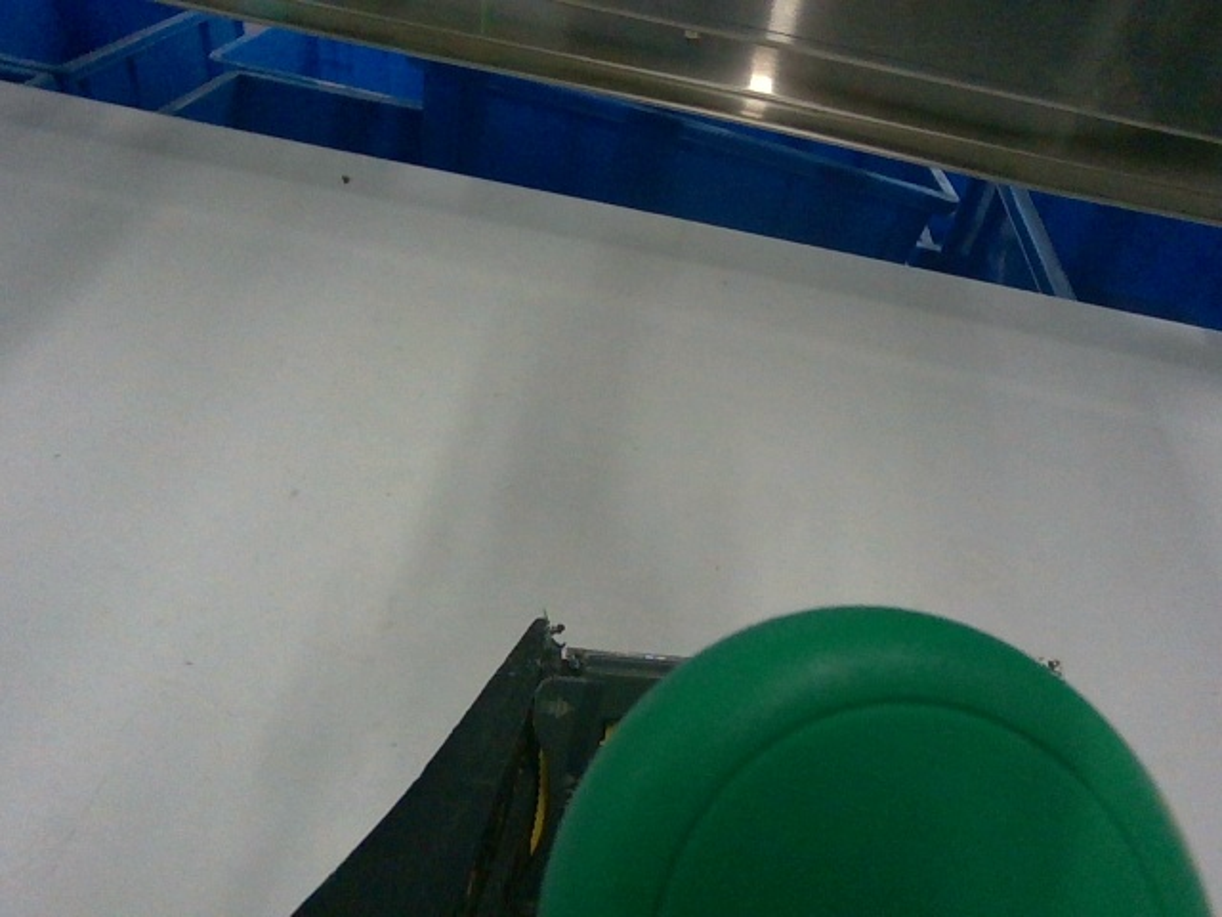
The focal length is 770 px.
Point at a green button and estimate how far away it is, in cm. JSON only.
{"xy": [881, 782], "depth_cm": 5.8}
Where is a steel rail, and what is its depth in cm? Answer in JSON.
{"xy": [860, 75], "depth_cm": 31.6}
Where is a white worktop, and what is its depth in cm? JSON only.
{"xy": [384, 384], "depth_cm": 31.7}
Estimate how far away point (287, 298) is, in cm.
34.1
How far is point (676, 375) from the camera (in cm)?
34.3
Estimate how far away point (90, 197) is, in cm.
36.6
